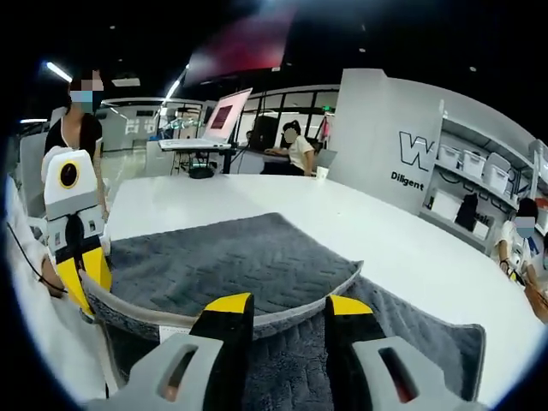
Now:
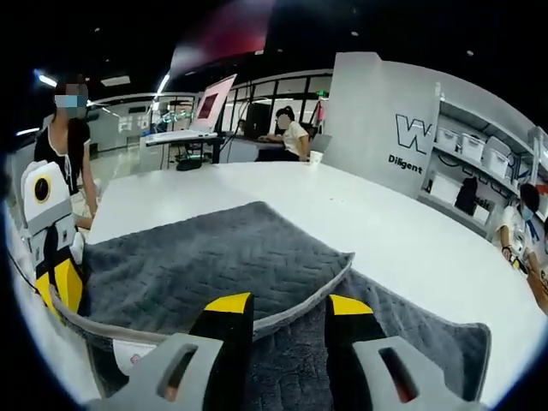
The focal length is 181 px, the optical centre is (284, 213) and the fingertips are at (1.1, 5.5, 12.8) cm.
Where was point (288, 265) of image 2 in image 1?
[306, 269]
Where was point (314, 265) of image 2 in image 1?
[329, 270]
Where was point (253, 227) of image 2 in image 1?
[272, 235]
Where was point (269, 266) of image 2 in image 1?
[289, 269]
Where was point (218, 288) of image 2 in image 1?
[246, 287]
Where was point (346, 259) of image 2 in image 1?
[355, 266]
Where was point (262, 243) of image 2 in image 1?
[282, 250]
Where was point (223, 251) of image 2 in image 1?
[248, 255]
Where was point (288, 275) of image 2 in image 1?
[307, 277]
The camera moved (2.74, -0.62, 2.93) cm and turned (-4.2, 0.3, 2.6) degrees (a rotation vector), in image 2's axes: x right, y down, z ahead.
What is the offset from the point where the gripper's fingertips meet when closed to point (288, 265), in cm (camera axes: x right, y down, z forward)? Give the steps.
Same point in image 1: (306, 269)
Lens distortion: small
Without the rotation = (306, 269) rotated by (4.2, -0.3, -2.6) degrees = (307, 254)
Disparity in x = 307 - 288 = 19 px
Pixels from centre = 307 - 284 = 23 px
Depth = (focal length · move right - pixels from centre · move ahead) / disparity = (181 · 2.74 - 23 · 2.93) / 19 = (495.94 - 67.39) / 19 = 428.55 / 19 = 22.6 cm
Right of the camera ≈ 0.5 cm
Down from the camera ≈ 6.7 cm
Offset = (right, down, depth) - fingertips = (0.5, 6.7, 22.6) - (1.1, 5.5, 12.8) = (-0.6, 1.2, 9.8) cm
Is that point where the fingertips would close? no
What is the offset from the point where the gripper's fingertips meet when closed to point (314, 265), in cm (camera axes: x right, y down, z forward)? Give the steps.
Same point in image 1: (329, 270)
Lens distortion: too large to triangulate
Estimated depth ≈ 22.5 cm
Right of the camera ≈ 3.9 cm
Down from the camera ≈ 6.6 cm
Offset = (right, down, depth) - fingertips = (3.9, 6.6, 22.5) - (1.1, 5.5, 12.8) = (2.8, 1.1, 9.7) cm
Is that point where the fingertips would close? no
